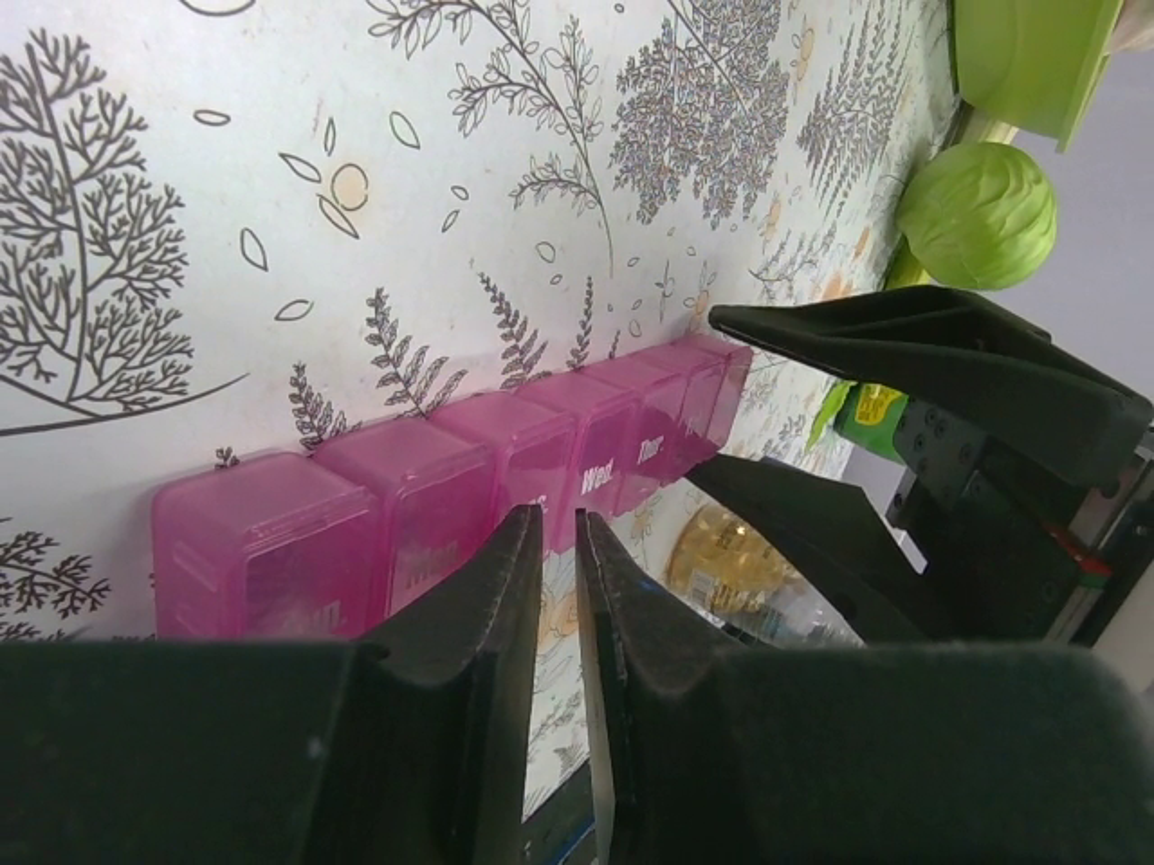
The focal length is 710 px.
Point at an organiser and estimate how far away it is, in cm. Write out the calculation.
Location: (262, 545)
Edge pixels: (154, 546), (370, 546)
Apparent size = 370 - 154 = 216 px
Actual size ~ 3.1 cm
Depth = focal length * actual size / apparent size = 710 * 3.1 / 216 = 10.2 cm
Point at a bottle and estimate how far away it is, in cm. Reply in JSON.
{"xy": [727, 572], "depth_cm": 32.6}
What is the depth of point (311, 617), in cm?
10.9
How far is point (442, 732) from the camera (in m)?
0.047
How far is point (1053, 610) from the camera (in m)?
0.177
